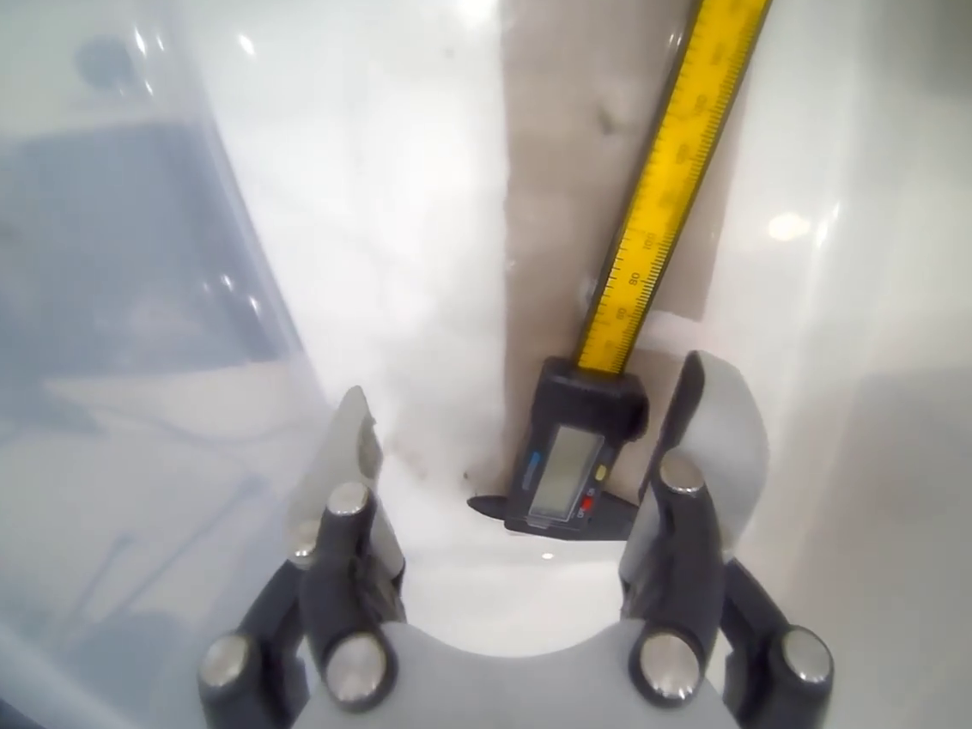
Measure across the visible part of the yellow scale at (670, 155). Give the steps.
True size ≈ 1.4 cm
Opposite edges: (649, 148), (705, 167)
Size in the image = √((705 - 649)² + (167 - 148)²) = 59 px
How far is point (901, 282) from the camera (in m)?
0.11
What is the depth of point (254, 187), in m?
0.11
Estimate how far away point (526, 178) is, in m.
0.10
